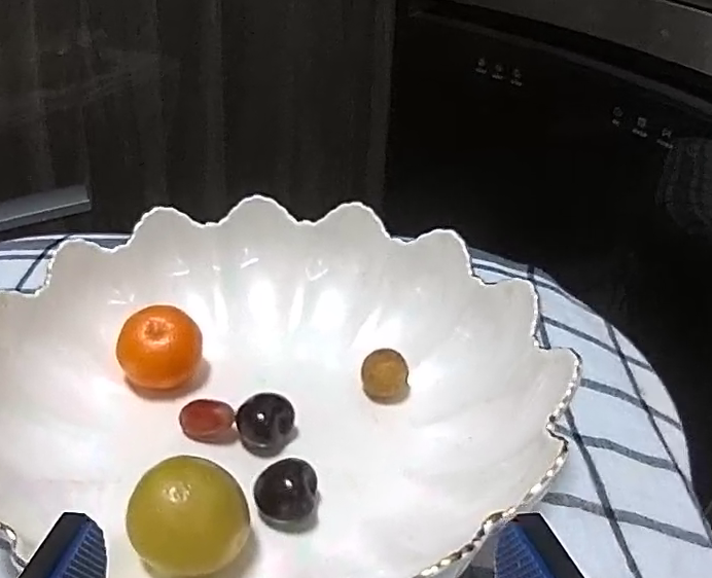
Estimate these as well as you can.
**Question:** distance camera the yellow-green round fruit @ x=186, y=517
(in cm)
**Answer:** 21 centimetres

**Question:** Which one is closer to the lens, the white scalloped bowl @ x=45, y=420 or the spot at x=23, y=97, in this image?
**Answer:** the white scalloped bowl @ x=45, y=420

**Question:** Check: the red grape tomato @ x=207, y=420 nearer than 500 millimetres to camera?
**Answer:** yes

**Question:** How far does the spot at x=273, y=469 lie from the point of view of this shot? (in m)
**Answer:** 0.26 metres

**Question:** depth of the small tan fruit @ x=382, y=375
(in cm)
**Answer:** 32 centimetres

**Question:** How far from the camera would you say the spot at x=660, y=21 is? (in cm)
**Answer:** 46 centimetres

